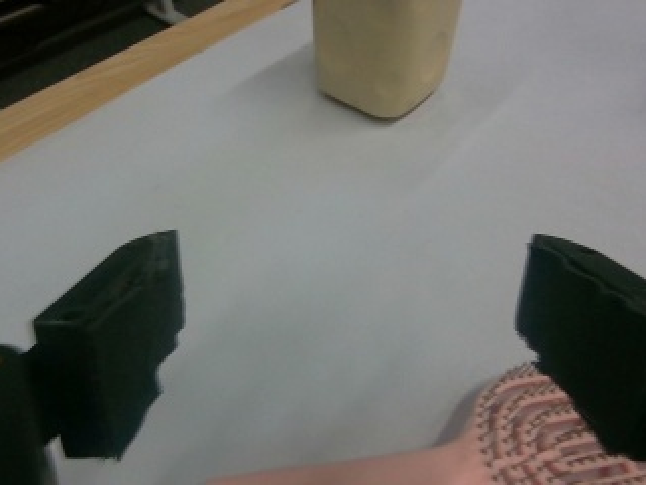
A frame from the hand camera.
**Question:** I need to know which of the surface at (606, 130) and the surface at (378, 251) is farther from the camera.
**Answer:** the surface at (606, 130)

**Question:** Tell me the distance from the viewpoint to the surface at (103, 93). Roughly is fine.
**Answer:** 39 centimeters

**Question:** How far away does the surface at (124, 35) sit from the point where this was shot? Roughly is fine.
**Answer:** 165 centimeters

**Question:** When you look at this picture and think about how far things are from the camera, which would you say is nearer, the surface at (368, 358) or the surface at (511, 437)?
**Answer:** the surface at (511, 437)

